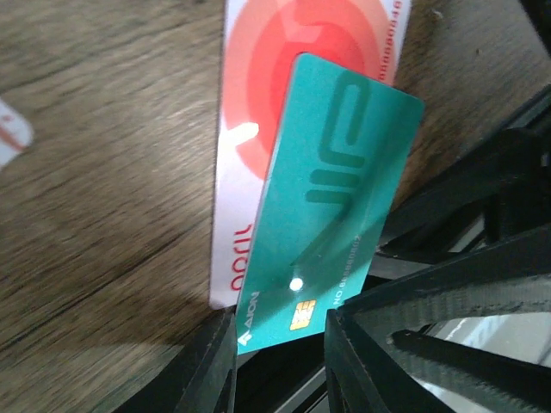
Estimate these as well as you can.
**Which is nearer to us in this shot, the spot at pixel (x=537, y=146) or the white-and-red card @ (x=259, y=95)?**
white-and-red card @ (x=259, y=95)

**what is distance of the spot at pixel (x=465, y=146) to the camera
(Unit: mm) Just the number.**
137

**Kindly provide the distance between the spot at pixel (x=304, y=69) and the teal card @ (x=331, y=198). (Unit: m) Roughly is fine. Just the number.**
0.04

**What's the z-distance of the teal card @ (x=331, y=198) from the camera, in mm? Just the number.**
101

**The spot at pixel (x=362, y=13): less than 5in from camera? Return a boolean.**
true

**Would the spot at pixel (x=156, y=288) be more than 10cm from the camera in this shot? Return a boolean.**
false

